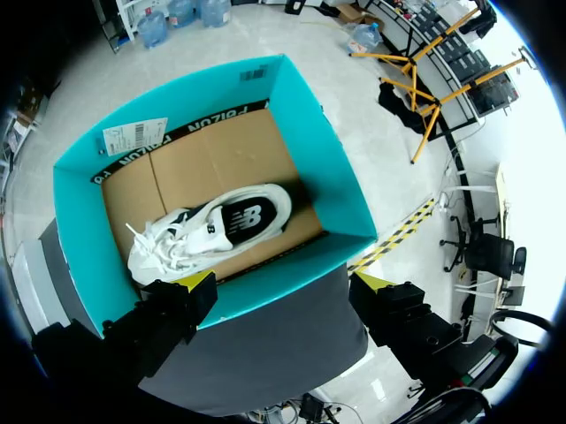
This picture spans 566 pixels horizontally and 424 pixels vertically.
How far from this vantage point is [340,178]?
23.0 centimetres

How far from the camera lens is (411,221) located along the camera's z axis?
1.392 metres

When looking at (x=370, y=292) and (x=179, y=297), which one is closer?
(x=179, y=297)

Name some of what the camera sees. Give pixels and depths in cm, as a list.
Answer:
- teal shoebox (337, 176): 23.4 cm

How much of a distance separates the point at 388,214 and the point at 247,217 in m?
1.384

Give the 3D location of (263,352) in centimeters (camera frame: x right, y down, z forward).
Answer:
(-4.4, 30.5, 30.9)

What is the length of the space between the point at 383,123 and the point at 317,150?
1.600m

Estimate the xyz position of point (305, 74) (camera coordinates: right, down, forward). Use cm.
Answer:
(17.6, -112.2, 127.4)

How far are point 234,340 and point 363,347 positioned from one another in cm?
33.5

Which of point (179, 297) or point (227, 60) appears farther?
point (227, 60)

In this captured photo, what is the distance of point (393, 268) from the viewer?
51.80 inches

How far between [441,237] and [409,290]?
2221 mm

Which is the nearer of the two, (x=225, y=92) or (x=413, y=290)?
(x=413, y=290)

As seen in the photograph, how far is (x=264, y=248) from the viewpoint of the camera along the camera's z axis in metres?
0.319

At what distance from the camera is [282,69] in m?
0.223

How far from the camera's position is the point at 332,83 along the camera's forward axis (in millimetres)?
1324

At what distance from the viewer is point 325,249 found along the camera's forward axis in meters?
0.252

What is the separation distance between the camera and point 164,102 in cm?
18.8
